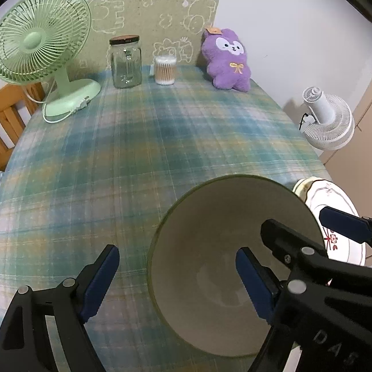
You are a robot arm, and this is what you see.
### How far away does the wide bowl at (x=214, y=229) sit from the point where this was shot? Use a full sentence.
Seen from the camera, the wide bowl at (x=214, y=229) lies at a depth of 5.5 inches.

### What depth does the camera see the point at (x=232, y=88) at? Use a full sentence.
Along the camera's viewing axis, the point at (x=232, y=88) is 17.7 inches out.

### Need the closer of the point at (x=304, y=158) and the point at (x=209, y=256) to the camera. Use a full sentence.
Of the point at (x=304, y=158) and the point at (x=209, y=256), nearest the camera position is the point at (x=209, y=256).

